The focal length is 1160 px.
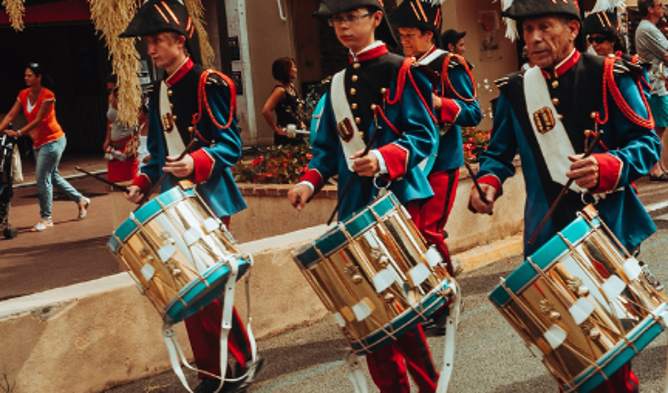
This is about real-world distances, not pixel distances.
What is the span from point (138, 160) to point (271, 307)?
3307 mm

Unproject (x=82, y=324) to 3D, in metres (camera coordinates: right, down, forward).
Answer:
(-1.26, 0.65, 6.22)

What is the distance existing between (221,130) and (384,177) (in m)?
1.26

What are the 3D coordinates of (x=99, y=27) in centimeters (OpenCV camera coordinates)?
(-179, -132, 929)

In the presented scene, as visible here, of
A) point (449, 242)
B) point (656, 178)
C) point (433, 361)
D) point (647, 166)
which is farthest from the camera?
point (656, 178)

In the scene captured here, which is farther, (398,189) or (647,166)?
(398,189)

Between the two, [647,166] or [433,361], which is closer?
[647,166]

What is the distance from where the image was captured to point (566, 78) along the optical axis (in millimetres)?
4551

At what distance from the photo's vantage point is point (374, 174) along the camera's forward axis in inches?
204

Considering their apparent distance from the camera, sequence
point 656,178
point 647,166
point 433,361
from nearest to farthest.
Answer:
point 647,166 < point 433,361 < point 656,178

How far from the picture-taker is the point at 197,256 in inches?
211

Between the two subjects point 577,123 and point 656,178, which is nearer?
point 577,123

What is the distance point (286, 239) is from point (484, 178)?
2846 millimetres

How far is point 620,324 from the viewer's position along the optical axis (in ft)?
11.9

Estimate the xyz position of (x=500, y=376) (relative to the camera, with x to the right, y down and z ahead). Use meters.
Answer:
(0.82, 0.89, 5.74)

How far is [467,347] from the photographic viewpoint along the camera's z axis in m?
6.42

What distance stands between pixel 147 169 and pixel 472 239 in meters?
3.30

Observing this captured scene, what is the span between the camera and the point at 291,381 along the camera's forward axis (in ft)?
20.4

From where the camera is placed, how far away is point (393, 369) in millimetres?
5046

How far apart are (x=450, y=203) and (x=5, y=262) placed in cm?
523

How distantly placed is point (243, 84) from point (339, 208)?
16912 mm

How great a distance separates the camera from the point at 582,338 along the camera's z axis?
3638mm

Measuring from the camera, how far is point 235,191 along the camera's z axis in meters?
6.44
